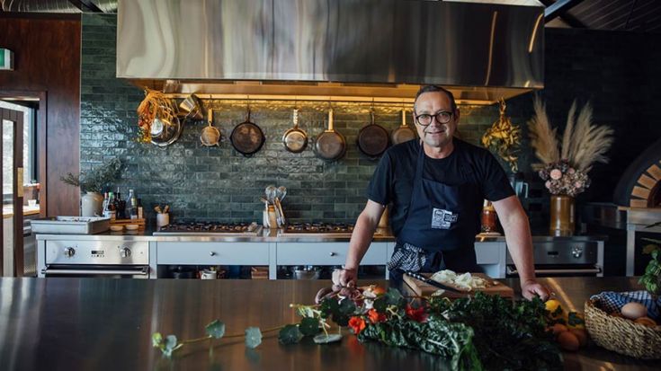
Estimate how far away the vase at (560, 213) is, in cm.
434.8
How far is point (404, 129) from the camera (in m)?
4.621
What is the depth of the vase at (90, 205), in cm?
431.2
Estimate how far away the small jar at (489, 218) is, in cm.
435.2
